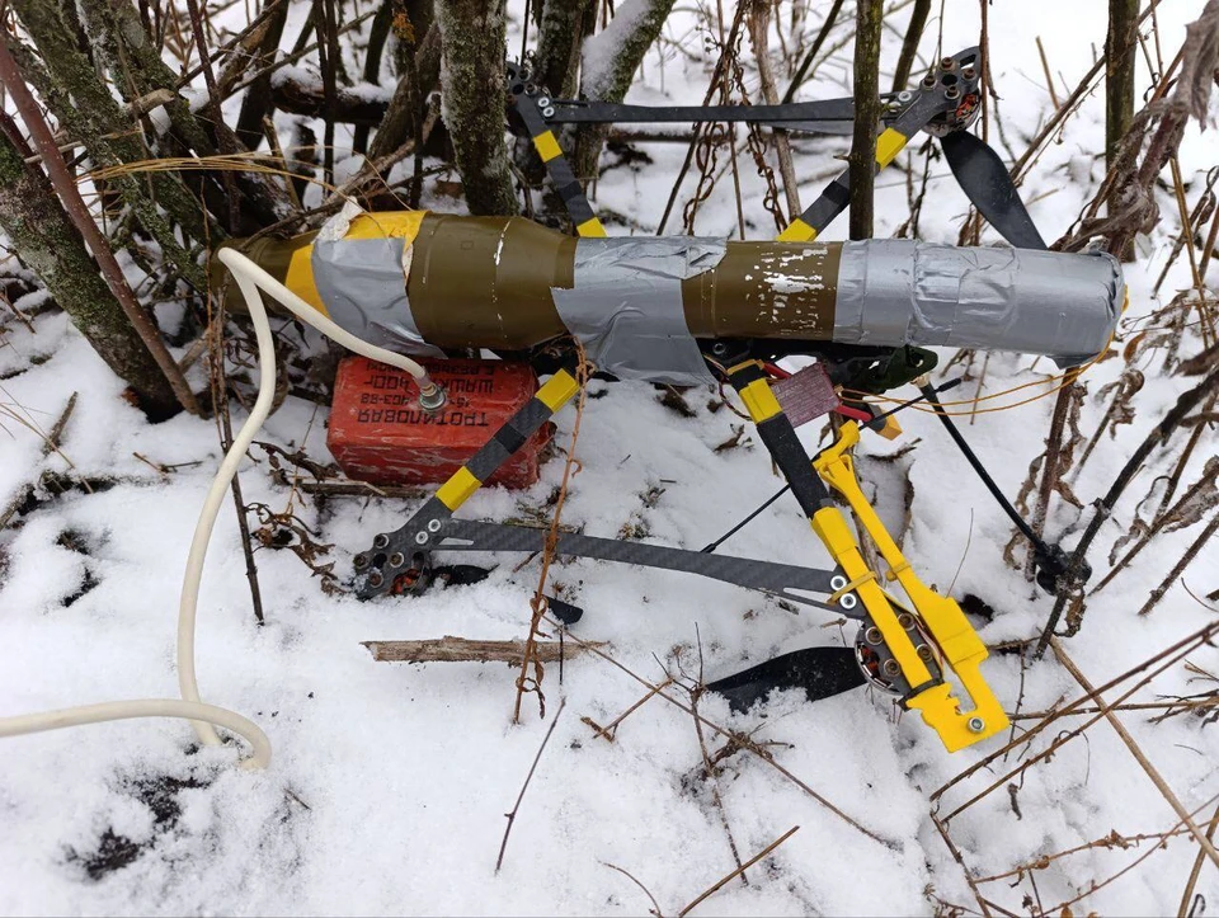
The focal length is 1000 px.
Operator: Which one is less deep in the scene, the rocket projectile at (685,293) or the black zip tie at (789,488)? Answer in a sentence.
Robot: Out of the rocket projectile at (685,293) and the black zip tie at (789,488), closest to the camera is the rocket projectile.
Operator: Let me know the length of the silver duct tape at (977,299). Round it. Answer in a sentence.
Robot: The estimate for the length of the silver duct tape at (977,299) is 5 inches.
Operator: What is the real-world size of the rocket projectile at (685,293) at its longest? Round it. Answer in a sentence.
Robot: Lengthwise, the rocket projectile at (685,293) comes in at around 15 inches.
Operator: Is the rocket projectile at (685,293)'s width bigger than 1 inch?
Robot: yes
